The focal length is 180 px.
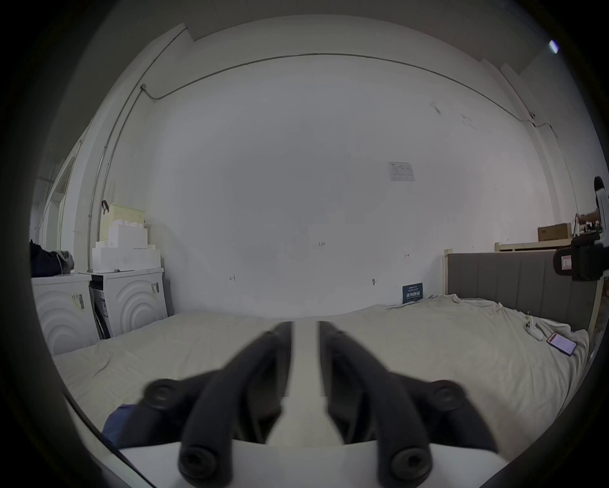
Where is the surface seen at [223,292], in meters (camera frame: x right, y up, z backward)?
(-0.592, -0.346, -1.185)

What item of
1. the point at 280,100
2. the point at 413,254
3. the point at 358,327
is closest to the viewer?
the point at 358,327

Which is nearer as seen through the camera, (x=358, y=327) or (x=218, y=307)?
(x=358, y=327)

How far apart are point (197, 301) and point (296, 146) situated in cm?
140.0

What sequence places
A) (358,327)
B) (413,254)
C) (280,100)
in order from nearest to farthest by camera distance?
1. (358,327)
2. (413,254)
3. (280,100)

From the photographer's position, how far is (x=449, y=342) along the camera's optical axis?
46.8 centimetres

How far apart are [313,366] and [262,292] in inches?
28.78

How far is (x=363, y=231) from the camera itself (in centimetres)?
116.9

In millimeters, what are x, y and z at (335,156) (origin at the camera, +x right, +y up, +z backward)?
(221, 641, -1201)

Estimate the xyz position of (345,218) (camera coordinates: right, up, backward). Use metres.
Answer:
(0.271, 0.175, -1.178)

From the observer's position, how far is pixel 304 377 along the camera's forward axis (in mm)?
461

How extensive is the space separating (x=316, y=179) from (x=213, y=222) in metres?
0.802

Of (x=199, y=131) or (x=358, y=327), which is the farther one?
(x=199, y=131)

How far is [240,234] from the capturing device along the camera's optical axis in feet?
3.938

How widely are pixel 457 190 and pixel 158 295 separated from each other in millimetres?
2574

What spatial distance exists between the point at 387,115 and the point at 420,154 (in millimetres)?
451

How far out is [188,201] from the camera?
1.233 meters

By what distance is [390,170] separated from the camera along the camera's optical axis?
1183 mm

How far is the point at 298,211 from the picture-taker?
1191 mm

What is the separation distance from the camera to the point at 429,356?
1.436 ft

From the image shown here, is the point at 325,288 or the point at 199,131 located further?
the point at 199,131

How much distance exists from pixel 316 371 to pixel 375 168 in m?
1.292

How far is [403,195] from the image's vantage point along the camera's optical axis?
1.171 meters
